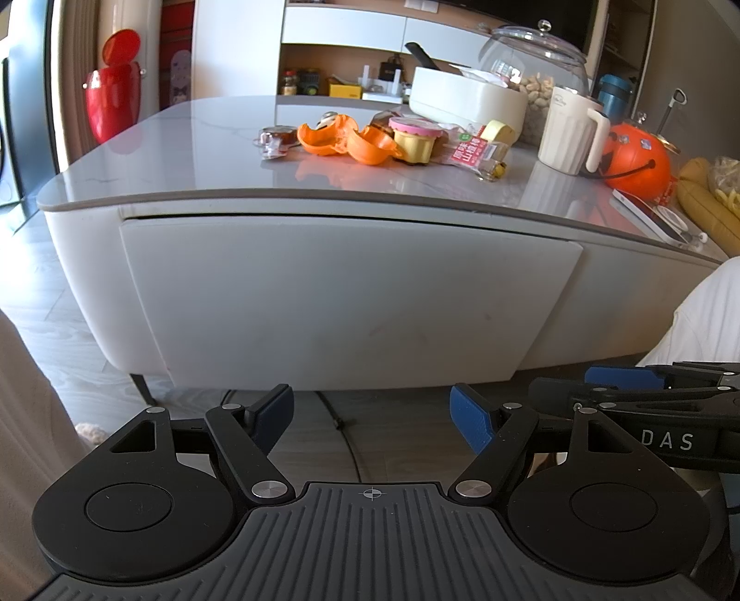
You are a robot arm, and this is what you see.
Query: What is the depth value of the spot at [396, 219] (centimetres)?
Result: 36.3 cm
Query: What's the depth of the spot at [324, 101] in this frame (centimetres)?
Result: 77.0 cm
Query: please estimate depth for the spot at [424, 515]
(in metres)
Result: 0.053 m
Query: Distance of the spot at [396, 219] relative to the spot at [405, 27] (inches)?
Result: 64.7 in
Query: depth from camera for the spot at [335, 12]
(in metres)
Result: 1.291 m
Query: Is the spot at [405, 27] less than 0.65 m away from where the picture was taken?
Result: No
